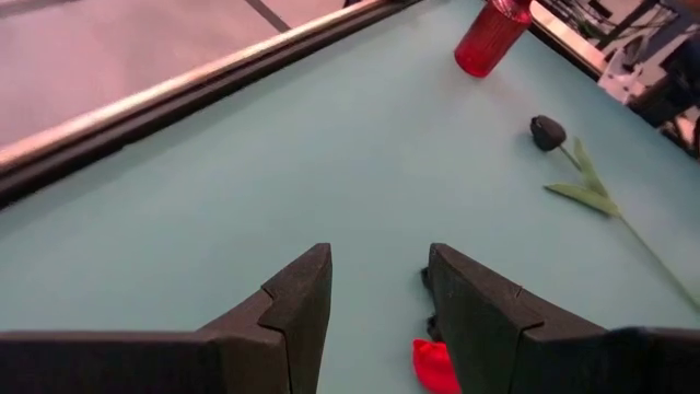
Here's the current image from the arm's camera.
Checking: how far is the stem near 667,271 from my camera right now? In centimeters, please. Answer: 41.0
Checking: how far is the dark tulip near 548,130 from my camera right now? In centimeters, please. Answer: 43.4
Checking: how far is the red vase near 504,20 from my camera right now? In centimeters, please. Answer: 42.1
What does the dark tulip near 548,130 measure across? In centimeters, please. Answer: 4.7
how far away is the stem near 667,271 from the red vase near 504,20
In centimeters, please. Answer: 35.3
